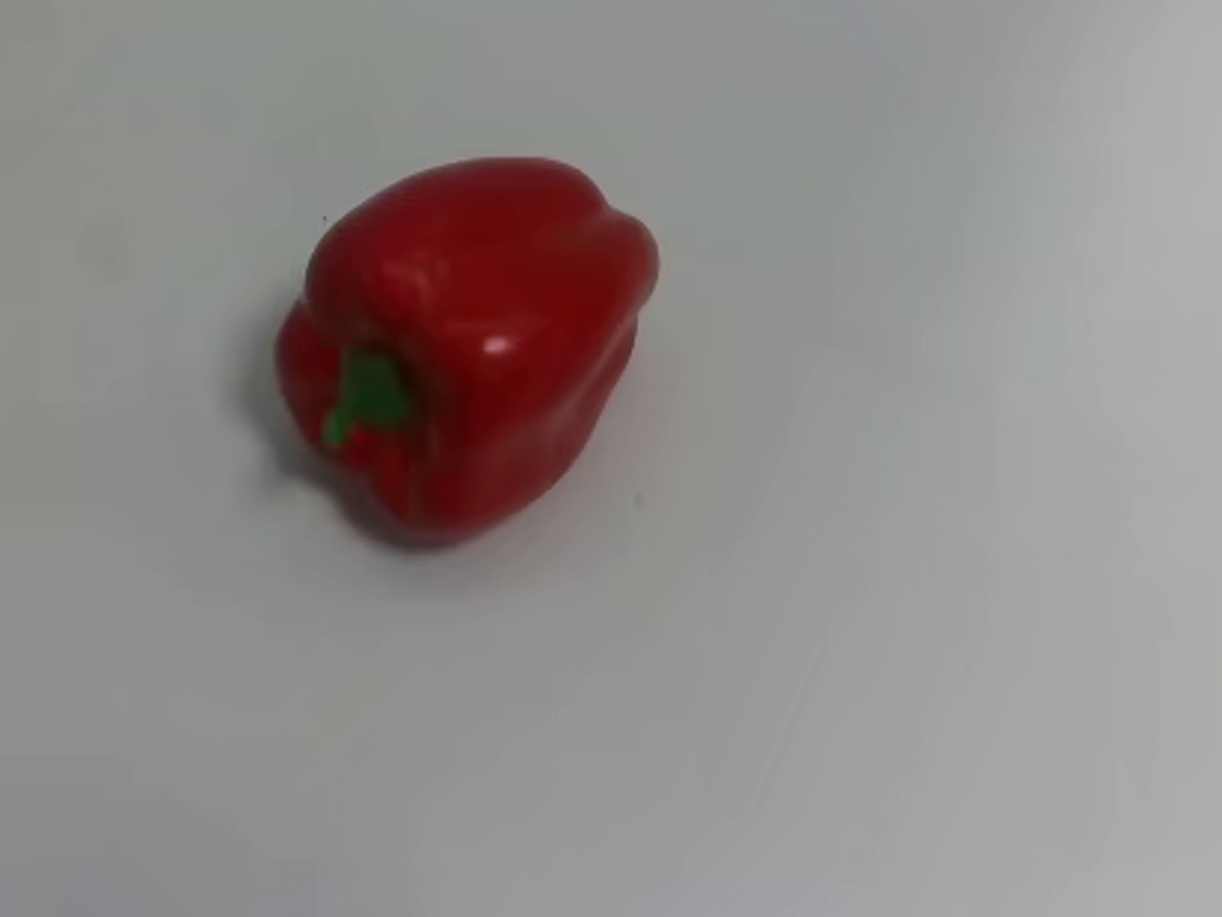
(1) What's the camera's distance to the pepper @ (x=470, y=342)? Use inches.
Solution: 14.6
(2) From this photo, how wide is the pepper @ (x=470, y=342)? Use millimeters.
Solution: 90
